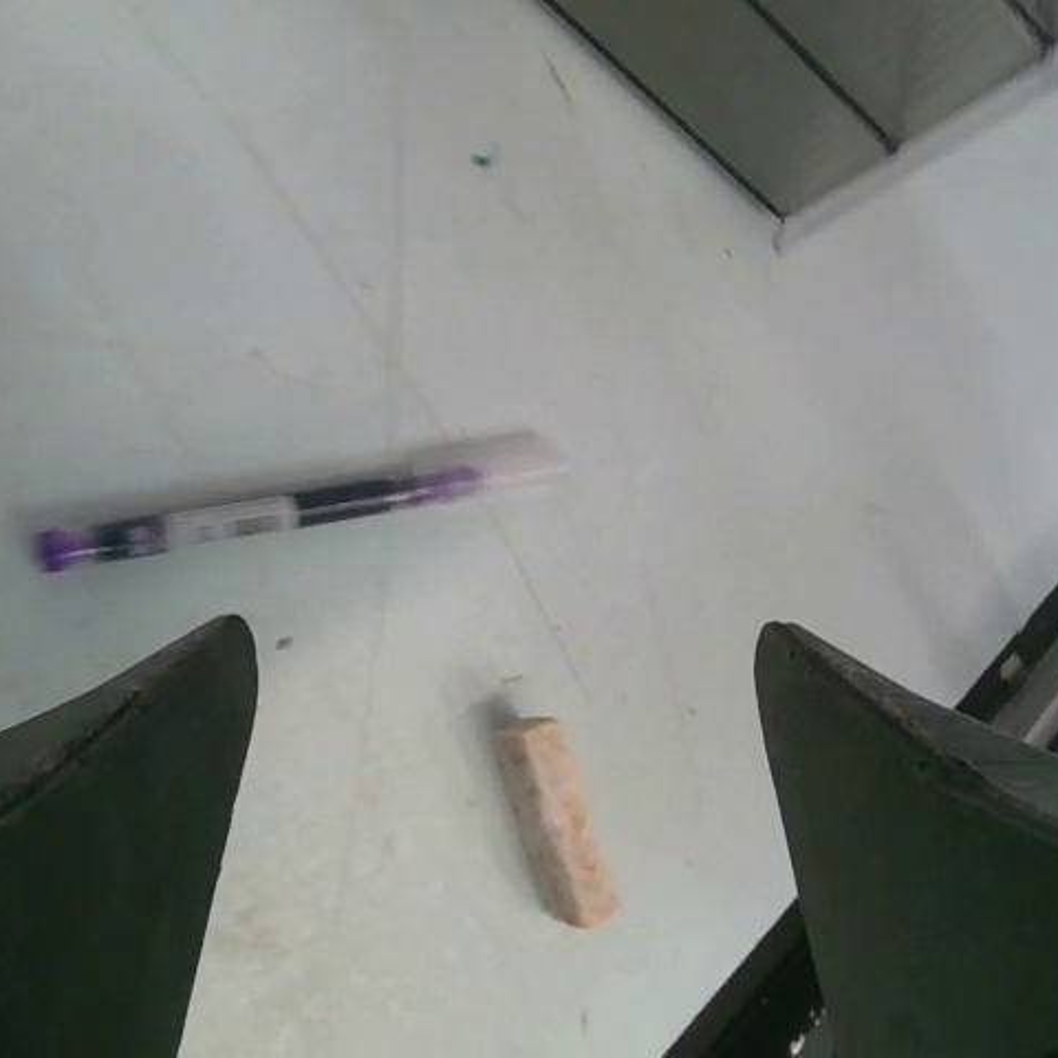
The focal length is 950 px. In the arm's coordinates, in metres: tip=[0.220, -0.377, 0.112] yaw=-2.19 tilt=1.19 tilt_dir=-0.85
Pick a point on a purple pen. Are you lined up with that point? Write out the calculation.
Purple pen: at (461, 472)
Going straight down, the gripper lands at: (299, 691)
Gap right in the image ≈ 0.040 m
Gap up in the image ≈ 0.061 m
Image right, in the arm's axes = (cos(yaw), sin(yaw)) = (cos(-2.19), sin(-2.19)) = (-0.580, -0.814)
Image up, in the arm's axes = (-sin(yaw), cos(yaw)) = (0.814, -0.580)
Move = gap right * image right + gap up * image up = 0.040 * (-0.580, -0.814) + 0.061 * (0.814, -0.580) = (0.026, -0.068) m
New position = tip + move = (0.220, -0.377) + (0.026, -0.068) = (0.246, -0.445) m
Distance to move = sqrt(0.026^2 + (-0.068)^2) = 0.073 m
Lined up (within 0.02 m)? 0.073 >= 0.02, so no
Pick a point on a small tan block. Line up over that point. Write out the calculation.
Small tan block: at (534, 750)
Going straight down, the gripper lands at: (299, 691)
Gap right in the image ≈ 0.057 m
Gap up in the image ≈ -0.015 m
Image right, in the arm's axes = (cos(yaw), sin(yaw)) = (cos(-2.19), sin(-2.19)) = (-0.580, -0.814)
Image up, in the arm's axes = (-sin(yaw), cos(yaw)) = (0.814, -0.580)
Move = gap right * image right + gap up * image up = 0.057 * (-0.580, -0.814) + (-0.015) * (0.814, -0.580) = (-0.045, -0.038) m
New position = tip + move = (0.220, -0.377) + (-0.045, -0.038) = (0.175, -0.415) m
Distance to move = sqrt((-0.045)^2 + (-0.038)^2) = 0.059 m
Already lined up (within 0.02 m)? 0.059 >= 0.02, so no
